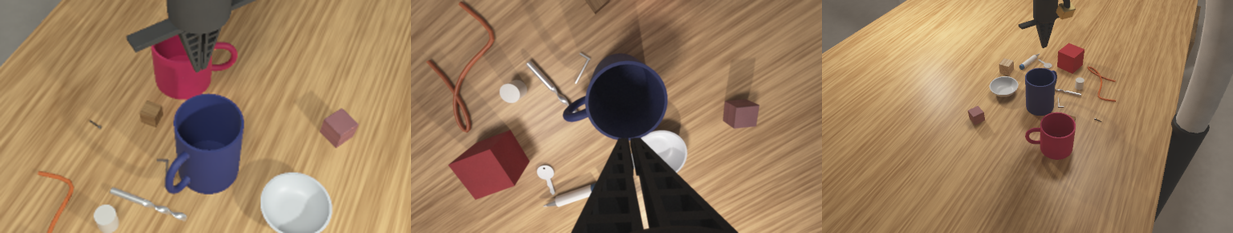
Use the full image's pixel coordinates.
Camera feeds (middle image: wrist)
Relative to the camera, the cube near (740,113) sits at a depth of 0.296 m.
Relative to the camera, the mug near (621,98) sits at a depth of 0.310 m.
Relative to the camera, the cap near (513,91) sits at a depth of 0.275 m.
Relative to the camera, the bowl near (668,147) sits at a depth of 0.342 m.
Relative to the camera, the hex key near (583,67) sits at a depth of 0.292 m.
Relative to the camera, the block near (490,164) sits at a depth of 0.274 m.
